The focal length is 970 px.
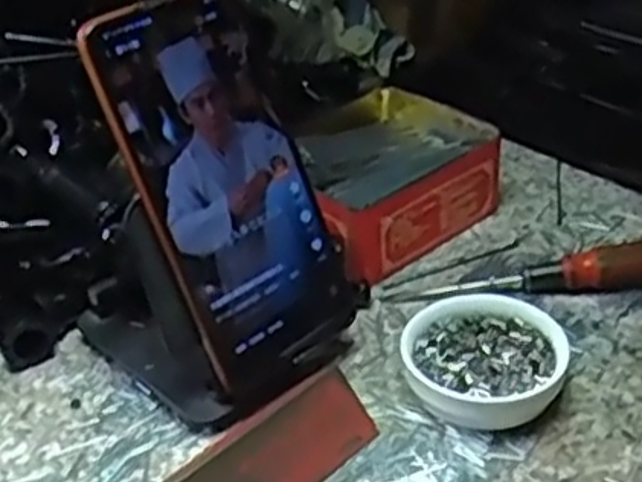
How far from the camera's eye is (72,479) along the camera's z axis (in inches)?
16.35

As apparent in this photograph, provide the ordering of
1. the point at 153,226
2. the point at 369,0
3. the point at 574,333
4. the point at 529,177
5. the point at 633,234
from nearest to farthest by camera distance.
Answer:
the point at 153,226 → the point at 574,333 → the point at 633,234 → the point at 529,177 → the point at 369,0

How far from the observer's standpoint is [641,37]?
69.8 centimetres

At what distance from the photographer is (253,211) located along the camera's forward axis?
0.43 metres

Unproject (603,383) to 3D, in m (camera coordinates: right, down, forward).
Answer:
(0.131, 0.066, 0.445)

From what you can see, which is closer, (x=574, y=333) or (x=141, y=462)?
(x=141, y=462)

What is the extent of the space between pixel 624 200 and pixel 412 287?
6.23 inches

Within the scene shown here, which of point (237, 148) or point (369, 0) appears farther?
point (369, 0)

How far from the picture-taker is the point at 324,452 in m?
0.41

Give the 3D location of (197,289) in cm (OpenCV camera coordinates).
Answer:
(-5.2, 2.0, 41.5)

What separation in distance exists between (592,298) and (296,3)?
1.281ft

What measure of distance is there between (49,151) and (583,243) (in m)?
0.29

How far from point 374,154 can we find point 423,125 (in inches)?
1.80

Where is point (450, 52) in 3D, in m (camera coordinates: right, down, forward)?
(0.105, -0.153, 0.786)

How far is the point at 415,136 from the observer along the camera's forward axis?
0.63m

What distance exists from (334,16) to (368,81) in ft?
0.40

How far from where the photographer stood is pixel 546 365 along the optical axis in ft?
1.40

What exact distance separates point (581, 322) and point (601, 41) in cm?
30.3

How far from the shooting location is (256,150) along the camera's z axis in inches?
16.98

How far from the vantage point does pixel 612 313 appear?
1.600 feet

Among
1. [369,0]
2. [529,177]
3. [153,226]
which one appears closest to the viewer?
[153,226]

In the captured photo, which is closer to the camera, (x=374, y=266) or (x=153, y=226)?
(x=153, y=226)

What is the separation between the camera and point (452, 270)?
528 millimetres
